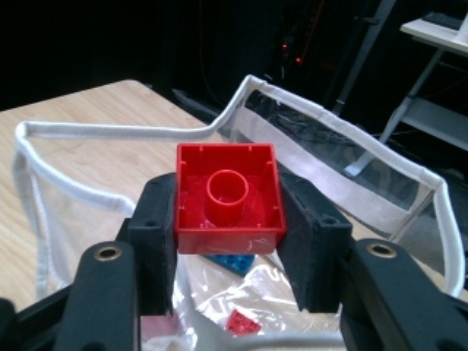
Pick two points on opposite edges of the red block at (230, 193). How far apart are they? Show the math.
Actual size ~ 3.7 cm
Edge pixels: (230, 144), (230, 253)
Size in pixels = 253 - 144 = 109 px
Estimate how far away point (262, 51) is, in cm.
151.1
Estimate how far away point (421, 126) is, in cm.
165.9
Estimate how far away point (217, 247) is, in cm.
9.5
